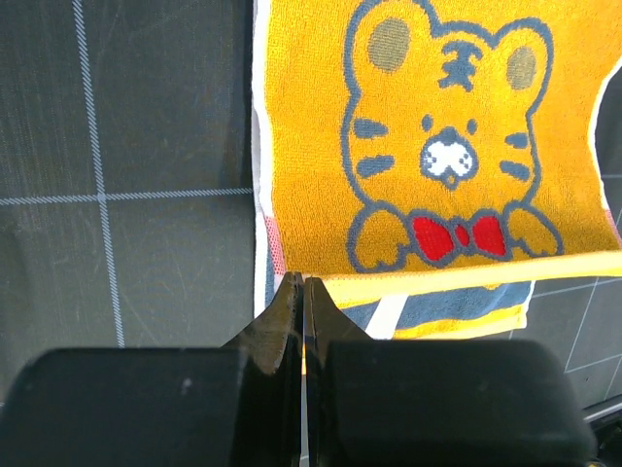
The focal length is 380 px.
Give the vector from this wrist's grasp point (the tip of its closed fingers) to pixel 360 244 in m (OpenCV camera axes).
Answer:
(0.029, -0.013, 0.051)

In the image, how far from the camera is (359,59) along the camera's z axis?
7.96 inches

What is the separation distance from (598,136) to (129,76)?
1.111 ft

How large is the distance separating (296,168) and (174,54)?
7.7cm

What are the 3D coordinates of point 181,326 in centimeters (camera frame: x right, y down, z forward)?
(-7.6, 5.2, 22.0)

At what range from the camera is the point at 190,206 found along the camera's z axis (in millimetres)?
199

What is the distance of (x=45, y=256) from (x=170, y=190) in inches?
2.60

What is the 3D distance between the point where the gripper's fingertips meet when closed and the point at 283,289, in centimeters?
2.5

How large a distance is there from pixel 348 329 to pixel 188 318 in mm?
155

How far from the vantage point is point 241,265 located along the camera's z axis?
0.728 feet

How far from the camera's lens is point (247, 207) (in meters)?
0.211

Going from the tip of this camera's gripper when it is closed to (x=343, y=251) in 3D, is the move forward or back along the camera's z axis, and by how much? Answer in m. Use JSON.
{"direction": "forward", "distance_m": 0.046}

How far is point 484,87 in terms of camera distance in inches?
9.35

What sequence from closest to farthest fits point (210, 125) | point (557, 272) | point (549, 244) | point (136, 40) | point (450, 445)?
point (450, 445), point (136, 40), point (210, 125), point (557, 272), point (549, 244)

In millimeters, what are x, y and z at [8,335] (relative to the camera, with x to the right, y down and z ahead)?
(-150, 49, 186)

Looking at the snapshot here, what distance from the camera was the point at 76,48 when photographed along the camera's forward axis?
159 millimetres

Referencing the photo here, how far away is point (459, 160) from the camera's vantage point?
237mm

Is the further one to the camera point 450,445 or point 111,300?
point 111,300

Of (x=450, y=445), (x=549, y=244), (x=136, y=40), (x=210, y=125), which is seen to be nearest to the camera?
(x=450, y=445)

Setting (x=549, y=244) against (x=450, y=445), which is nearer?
(x=450, y=445)

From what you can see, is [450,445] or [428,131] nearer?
[450,445]

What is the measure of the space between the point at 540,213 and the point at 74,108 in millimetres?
274

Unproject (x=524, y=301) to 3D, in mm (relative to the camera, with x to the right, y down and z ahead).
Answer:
(183, 56, 326)

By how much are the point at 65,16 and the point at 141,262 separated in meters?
0.113

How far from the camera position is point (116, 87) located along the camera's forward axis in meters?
0.169

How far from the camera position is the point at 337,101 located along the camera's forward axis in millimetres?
204

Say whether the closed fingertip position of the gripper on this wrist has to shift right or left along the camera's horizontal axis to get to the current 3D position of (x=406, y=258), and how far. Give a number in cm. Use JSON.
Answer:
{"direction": "right", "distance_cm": 5.5}
